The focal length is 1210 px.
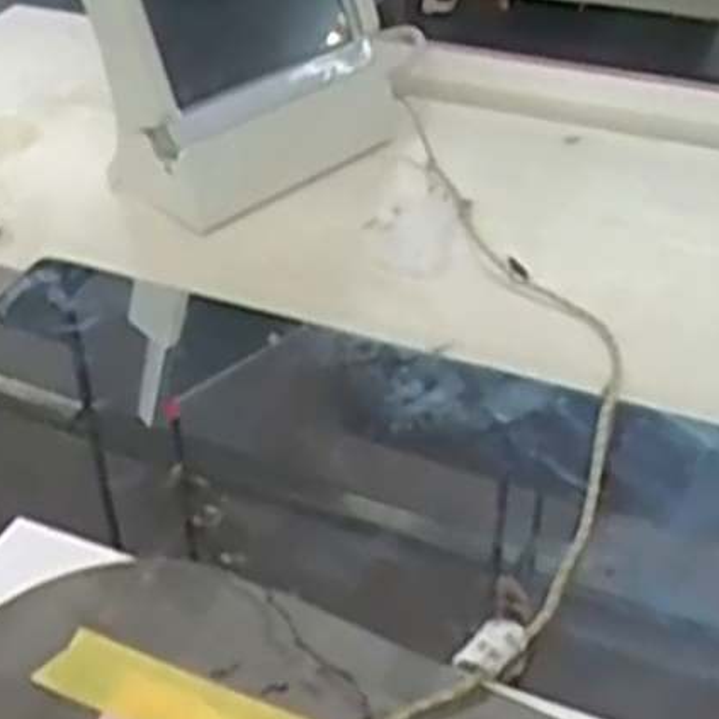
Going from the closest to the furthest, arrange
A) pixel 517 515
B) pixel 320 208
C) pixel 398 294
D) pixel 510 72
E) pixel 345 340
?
pixel 517 515
pixel 345 340
pixel 398 294
pixel 320 208
pixel 510 72

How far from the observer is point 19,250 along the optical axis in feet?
2.087

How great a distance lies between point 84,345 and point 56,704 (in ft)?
0.618

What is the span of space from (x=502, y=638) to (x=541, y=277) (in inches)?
9.36

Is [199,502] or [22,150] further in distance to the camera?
[22,150]

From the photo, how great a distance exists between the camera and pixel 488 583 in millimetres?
441

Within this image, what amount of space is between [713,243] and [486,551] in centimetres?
25.8

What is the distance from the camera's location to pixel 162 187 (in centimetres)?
65.0

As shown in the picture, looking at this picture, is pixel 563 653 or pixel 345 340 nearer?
pixel 563 653

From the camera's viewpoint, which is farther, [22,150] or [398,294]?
[22,150]

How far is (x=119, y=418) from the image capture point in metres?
0.505

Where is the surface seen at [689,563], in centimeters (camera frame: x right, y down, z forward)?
(11.8, 7.3, 44.6)

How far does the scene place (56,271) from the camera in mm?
597

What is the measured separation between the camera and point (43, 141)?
2.405 feet

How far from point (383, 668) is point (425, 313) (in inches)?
8.67

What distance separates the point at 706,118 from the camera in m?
0.719

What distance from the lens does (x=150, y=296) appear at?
585 mm

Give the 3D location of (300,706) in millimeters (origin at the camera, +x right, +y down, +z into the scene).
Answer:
(-19, 111, 401)

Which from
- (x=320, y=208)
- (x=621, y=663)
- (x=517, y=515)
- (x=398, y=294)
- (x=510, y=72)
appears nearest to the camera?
(x=621, y=663)

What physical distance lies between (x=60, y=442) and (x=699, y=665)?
0.838ft

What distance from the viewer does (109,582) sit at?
44.4cm

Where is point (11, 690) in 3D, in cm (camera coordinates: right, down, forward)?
(-11.5, 10.9, 40.7)

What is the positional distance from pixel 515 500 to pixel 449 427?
0.049 meters
